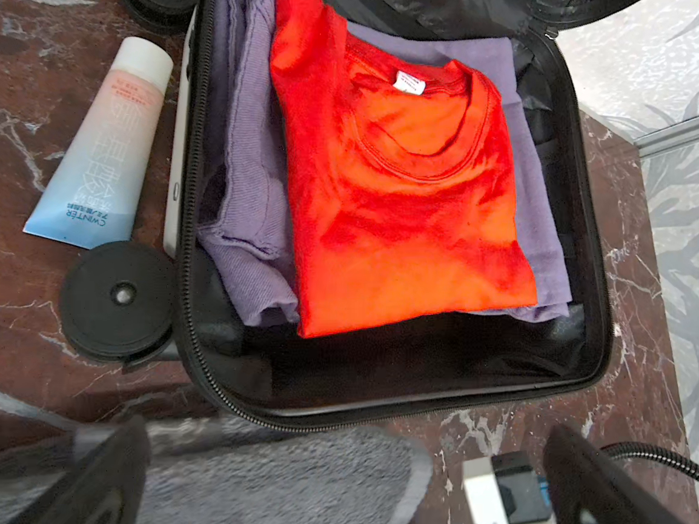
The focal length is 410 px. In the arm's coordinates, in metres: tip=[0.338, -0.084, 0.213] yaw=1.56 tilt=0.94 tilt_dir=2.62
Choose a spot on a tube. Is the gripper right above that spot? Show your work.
Tube: pixel (105, 149)
Where the gripper would land: (208, 411)
Error right in the picture: about -0.053 m
Error up in the picture: about 0.133 m
Picture right, in the arm's axes = (cos(yaw), sin(yaw)) = (cos(1.56), sin(1.56)) = (0.011, 1.000)
Picture up, in the arm's axes = (-sin(yaw), cos(yaw)) = (-1.000, 0.011)
Move = error right * picture right + error up * picture up = -0.053 * (0.011, 1.000) + 0.133 * (-1.000, 0.011) = (-0.134, -0.052) m
Target = tip + move = (0.338, -0.084) + (-0.134, -0.052) = (0.204, -0.136) m
Distance to move = sqrt((-0.134)^2 + (-0.052)^2) = 0.144 m
Lined up (within 0.02 m)? 0.144 >= 0.02, so no
